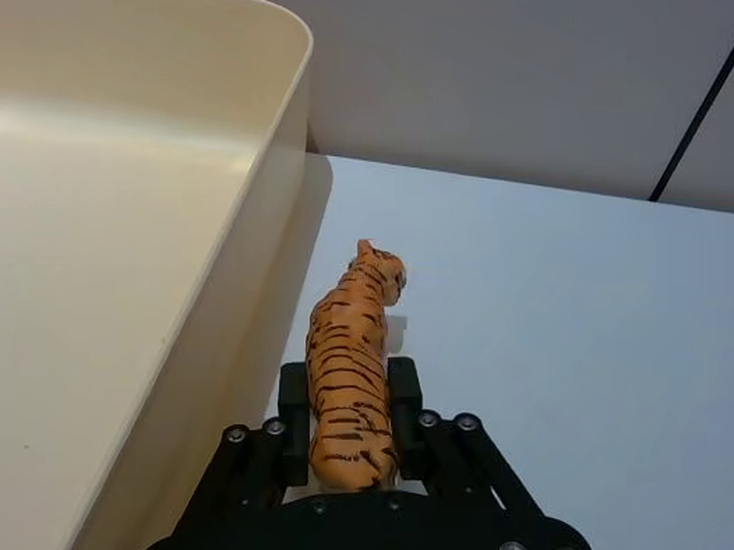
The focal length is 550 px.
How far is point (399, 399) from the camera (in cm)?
15.7
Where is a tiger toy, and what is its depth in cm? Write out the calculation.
Location: (352, 338)
Edge pixels: (306, 364), (385, 368)
Apparent span = √((385 - 306)² + (368 - 364)²) = 79 px
Actual span ≈ 2.4 cm
Depth = focal length × actual span / apparent span = 550 × 2.4 / 79 = 16.7 cm
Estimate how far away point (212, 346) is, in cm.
16.4
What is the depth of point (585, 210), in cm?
28.0
